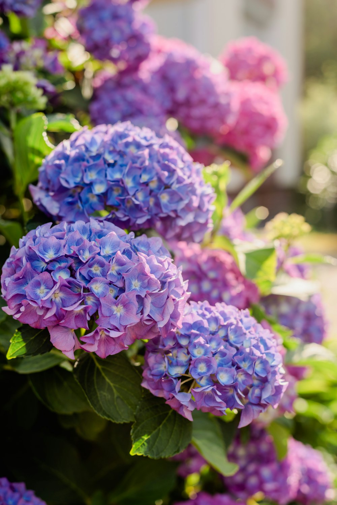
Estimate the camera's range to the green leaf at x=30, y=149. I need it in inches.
It's 29 in away.
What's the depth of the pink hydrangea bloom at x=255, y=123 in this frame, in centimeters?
The camera is 125 cm from the pink hydrangea bloom at x=255, y=123.
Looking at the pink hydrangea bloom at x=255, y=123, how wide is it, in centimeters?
Probably around 14 cm.
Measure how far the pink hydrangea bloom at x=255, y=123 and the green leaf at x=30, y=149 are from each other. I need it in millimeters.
Close to 581 mm.
